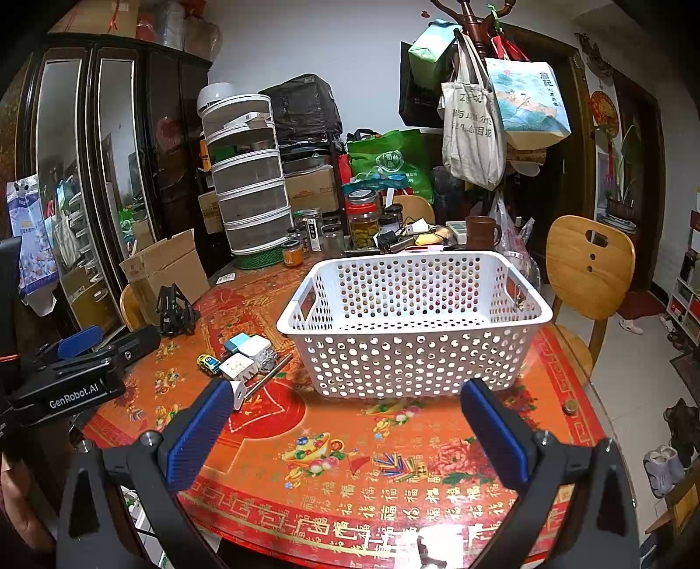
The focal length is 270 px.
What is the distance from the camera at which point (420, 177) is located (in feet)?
3.842

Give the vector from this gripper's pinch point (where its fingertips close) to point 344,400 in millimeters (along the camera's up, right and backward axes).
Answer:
(-100, -4, -220)

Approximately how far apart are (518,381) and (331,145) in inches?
48.15

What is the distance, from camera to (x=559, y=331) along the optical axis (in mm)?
375

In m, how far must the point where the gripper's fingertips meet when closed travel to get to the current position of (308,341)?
0.159

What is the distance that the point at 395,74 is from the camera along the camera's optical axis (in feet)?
3.809

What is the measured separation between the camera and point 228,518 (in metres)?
0.202

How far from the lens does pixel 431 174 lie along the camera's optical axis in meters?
1.206

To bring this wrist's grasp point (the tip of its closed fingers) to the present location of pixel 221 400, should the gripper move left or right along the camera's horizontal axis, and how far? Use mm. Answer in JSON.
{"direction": "left", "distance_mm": 52}

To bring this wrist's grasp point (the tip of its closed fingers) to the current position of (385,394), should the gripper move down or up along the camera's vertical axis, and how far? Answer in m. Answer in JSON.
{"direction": "down", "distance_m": 0.081}

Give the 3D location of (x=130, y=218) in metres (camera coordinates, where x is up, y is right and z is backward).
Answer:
(0.609, -1.615, -1.448)

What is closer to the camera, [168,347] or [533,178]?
[168,347]

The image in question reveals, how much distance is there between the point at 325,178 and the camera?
3.764 feet

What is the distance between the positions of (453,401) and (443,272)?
8.65 inches

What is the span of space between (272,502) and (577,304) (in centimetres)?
112.7

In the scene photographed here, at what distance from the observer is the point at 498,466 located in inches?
2.67

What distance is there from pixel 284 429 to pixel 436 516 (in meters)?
0.216

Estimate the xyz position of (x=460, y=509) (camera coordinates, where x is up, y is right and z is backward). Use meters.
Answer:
(-0.205, 0.112, -0.187)

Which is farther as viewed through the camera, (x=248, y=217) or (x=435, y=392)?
(x=248, y=217)

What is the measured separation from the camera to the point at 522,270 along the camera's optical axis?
2.802 ft

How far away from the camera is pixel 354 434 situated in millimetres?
297

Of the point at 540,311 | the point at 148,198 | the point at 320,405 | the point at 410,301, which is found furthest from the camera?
the point at 148,198

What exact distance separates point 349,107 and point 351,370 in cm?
155.7

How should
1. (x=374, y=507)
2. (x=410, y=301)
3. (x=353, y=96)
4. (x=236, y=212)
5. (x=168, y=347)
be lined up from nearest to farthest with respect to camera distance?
(x=374, y=507) < (x=410, y=301) < (x=168, y=347) < (x=236, y=212) < (x=353, y=96)

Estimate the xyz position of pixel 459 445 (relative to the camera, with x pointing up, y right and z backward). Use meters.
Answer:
(-0.165, 0.128, -0.254)

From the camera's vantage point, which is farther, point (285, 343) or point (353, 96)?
point (353, 96)

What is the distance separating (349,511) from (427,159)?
1408 mm
